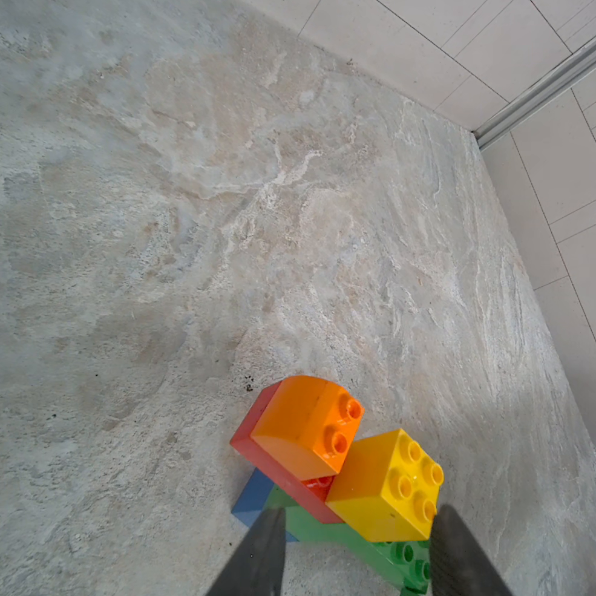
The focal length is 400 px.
### in gripper frame, up/down to the green brick at [397, 561]?
0.118 m down.

### Could you estimate how far the yellow toy block at [385, 487] is from the fingertips of the gripper?
0.075 m.

### Do we move right or left to line up with the orange brick at [309, 422]?
Left.

### How far must the jaws travel forward to reach the level of the orange brick at [309, 422]?
0.064 m.

### Tell me the sideways offset of the green brick at [397, 561] relative to the end effector.
0.020 m right.

